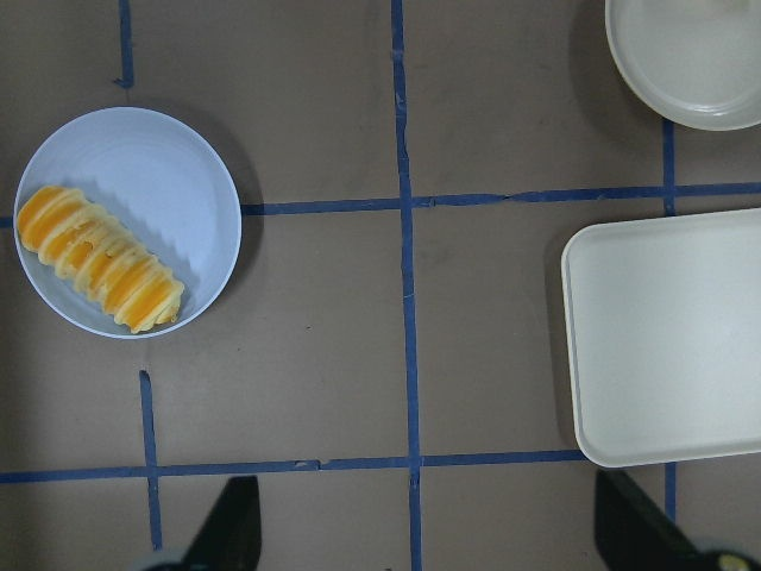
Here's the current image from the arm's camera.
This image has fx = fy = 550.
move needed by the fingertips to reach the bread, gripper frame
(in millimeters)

269 mm left / 64 mm up / 308 mm forward.

